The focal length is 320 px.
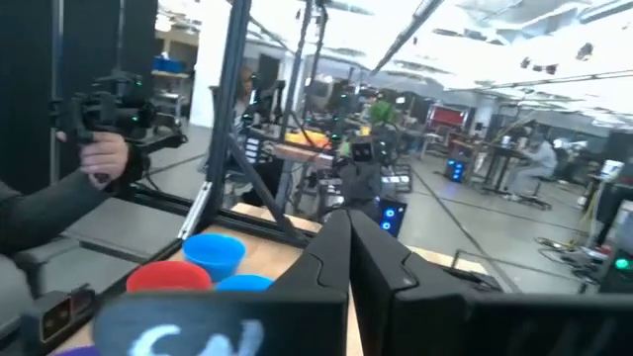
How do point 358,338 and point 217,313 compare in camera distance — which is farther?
point 358,338

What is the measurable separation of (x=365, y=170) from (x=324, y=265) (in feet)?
1.884

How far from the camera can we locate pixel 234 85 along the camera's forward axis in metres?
0.716

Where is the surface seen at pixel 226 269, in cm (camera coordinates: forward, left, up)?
(60.8, 16.7, -18.1)

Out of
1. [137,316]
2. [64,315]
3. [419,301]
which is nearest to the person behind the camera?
[137,316]

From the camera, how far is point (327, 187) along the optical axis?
654 mm

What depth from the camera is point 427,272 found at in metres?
0.065

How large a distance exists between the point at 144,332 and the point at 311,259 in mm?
40

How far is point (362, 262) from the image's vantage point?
81 mm

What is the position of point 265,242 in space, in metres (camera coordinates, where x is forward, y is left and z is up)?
(0.793, 0.121, -0.169)

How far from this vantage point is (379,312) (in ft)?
0.226

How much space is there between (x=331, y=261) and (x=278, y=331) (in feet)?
0.120

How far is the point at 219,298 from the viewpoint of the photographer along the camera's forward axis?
0.113 feet

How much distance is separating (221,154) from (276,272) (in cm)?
30.1

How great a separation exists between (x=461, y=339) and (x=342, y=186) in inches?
24.06

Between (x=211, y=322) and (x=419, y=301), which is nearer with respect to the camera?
(x=211, y=322)

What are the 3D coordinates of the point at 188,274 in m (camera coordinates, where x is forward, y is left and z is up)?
(0.547, 0.217, -0.172)

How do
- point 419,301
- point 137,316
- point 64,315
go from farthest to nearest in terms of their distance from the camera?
point 64,315
point 419,301
point 137,316

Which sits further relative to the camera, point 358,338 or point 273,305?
point 358,338

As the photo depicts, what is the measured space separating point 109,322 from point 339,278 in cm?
4.0

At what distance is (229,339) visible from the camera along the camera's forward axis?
0.033m

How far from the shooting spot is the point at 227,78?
0.706 m

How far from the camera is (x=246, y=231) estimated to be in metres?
0.820
